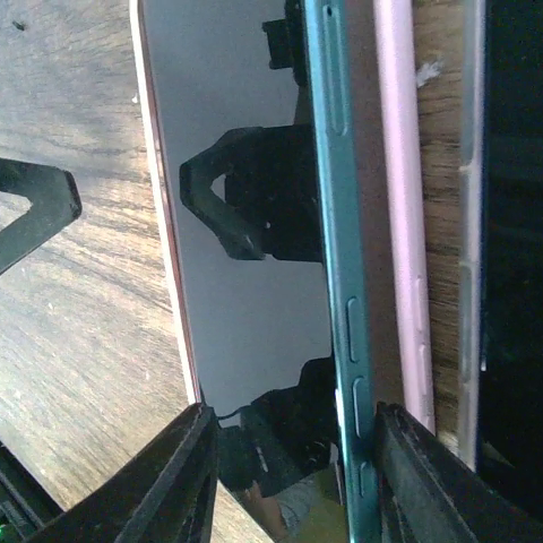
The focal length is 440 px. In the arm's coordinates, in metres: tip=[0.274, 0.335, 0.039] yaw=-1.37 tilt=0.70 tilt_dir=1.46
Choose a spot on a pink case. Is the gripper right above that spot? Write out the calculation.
Pink case: at (395, 19)
Where the gripper would land: (333, 403)
Offset right in the picture ≈ 0.011 m
Offset up in the picture ≈ 0.083 m
Picture right, in the arm's axes = (cos(yaw), sin(yaw)) = (cos(-1.37), sin(-1.37)) = (0.199, -0.980)
Picture up, in the arm's axes = (-sin(yaw), cos(yaw)) = (0.980, 0.199)
Move = offset right × picture right + offset up × picture up = 0.011 × (0.199, -0.980) + 0.083 × (0.980, 0.199) = (0.084, 0.006) m
New position = tip + move = (0.274, 0.335) + (0.084, 0.006) = (0.358, 0.341) m
Distance to move = √(0.084² + 0.006²) = 0.084 m
Lined up (within 0.02 m)? 0.084 ≥ 0.02, so no
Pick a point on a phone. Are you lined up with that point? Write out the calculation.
Phone: at (247, 93)
Where the gripper would land: (333, 403)
Offset right in the picture ≈ -0.028 m
Offset up in the picture ≈ 0.073 m
Picture right, in the arm's axes = (cos(yaw), sin(yaw)) = (cos(-1.37), sin(-1.37)) = (0.199, -0.980)
Picture up, in the arm's axes = (-sin(yaw), cos(yaw)) = (0.980, 0.199)
Move = offset right × picture right + offset up × picture up = -0.028 × (0.199, -0.980) + 0.073 × (0.980, 0.199) = (0.066, 0.042) m
New position = tip + move = (0.274, 0.335) + (0.066, 0.042) = (0.340, 0.377) m
Distance to move = √(0.066² + 0.042²) = 0.078 m
Lined up (within 0.02 m)? 0.078 ≥ 0.02, so no
